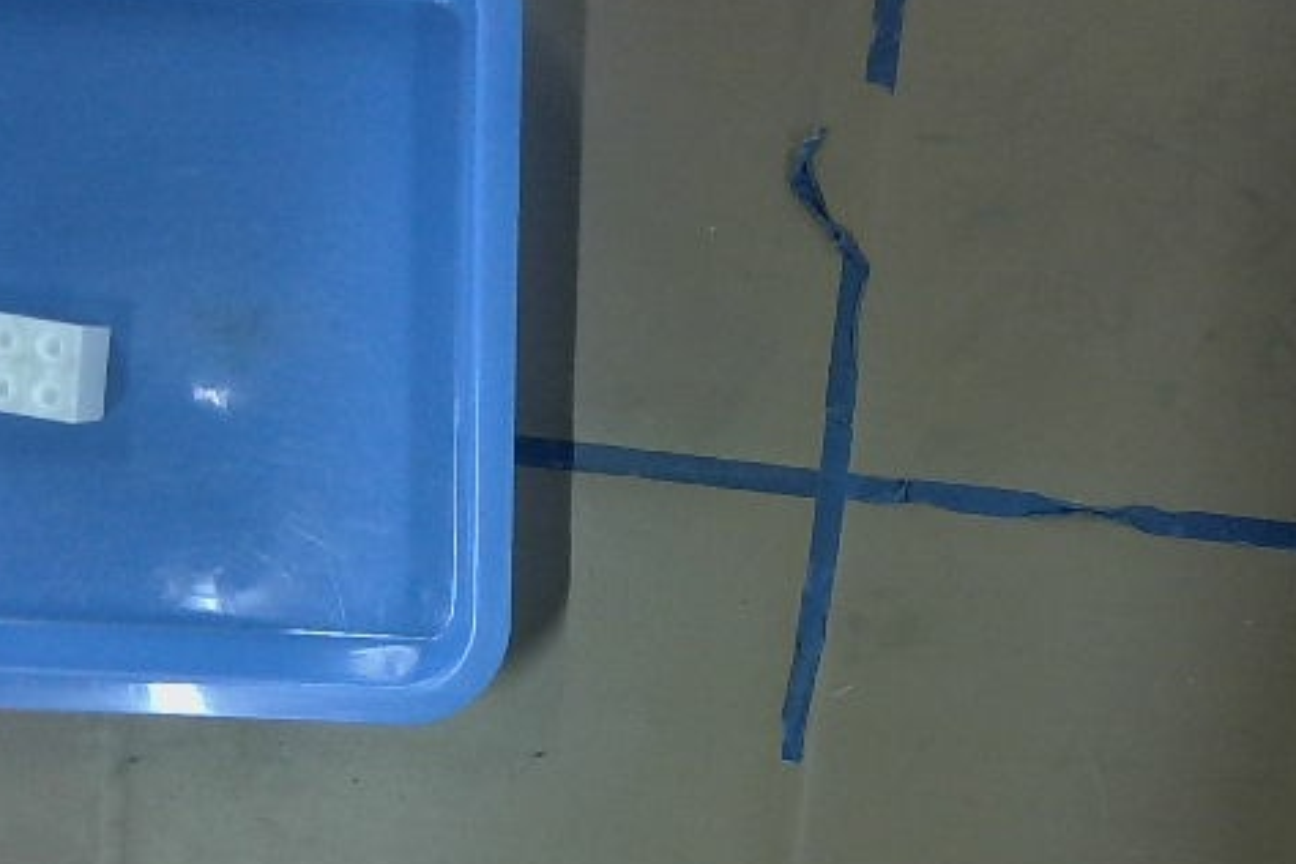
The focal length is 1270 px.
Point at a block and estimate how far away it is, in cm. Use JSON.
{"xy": [45, 370], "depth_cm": 41.9}
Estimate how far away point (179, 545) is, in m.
0.448
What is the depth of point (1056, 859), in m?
0.467
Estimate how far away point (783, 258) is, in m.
0.432
